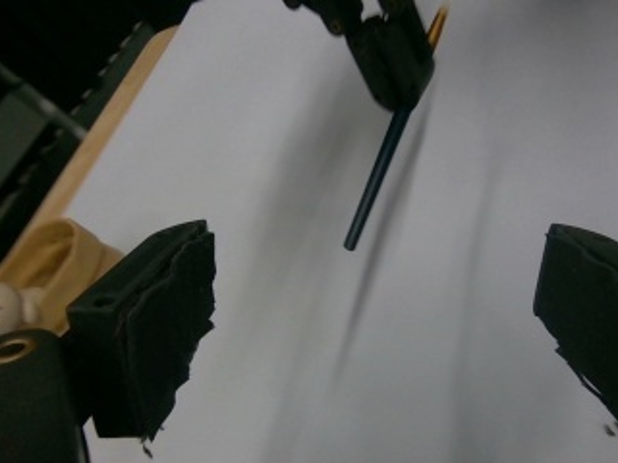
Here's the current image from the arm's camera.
[INFO] front-most of point 176,265, point 87,217: Point 176,265.
[INFO] lens-to-point 588,303 distance: 8 centimetres.
[INFO] measured depth of point 485,296: 21 centimetres.
[INFO] nearer item, point 282,95 vs point 230,215: Point 230,215.
[INFO] distance point 87,217 to point 485,296: 37 centimetres.
[INFO] camera depth of point 209,186: 36 centimetres.
[INFO] Euclidean point 588,303–point 230,215: 27 centimetres.
